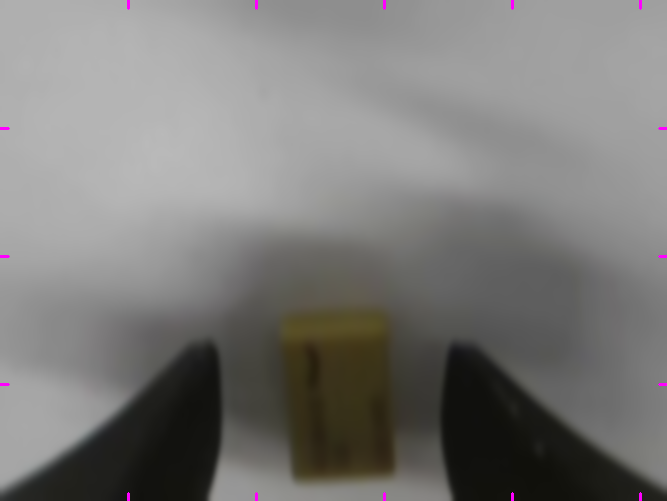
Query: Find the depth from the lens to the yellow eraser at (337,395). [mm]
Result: about 118 mm
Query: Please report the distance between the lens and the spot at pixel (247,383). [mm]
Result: about 127 mm
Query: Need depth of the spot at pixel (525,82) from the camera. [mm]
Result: about 113 mm
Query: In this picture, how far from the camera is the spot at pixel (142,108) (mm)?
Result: about 113 mm
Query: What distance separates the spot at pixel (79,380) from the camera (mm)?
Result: about 126 mm
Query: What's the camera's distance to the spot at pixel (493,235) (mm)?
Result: about 120 mm
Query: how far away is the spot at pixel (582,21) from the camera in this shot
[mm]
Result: about 111 mm
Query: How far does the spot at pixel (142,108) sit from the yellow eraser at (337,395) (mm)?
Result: about 67 mm
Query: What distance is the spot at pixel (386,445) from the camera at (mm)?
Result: about 120 mm
